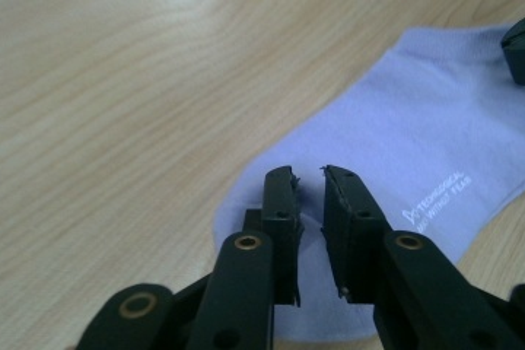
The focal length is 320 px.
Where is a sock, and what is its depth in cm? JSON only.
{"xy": [433, 139], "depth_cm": 14.6}
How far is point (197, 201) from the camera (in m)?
0.13
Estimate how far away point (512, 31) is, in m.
0.14
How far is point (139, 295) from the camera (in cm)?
6.1
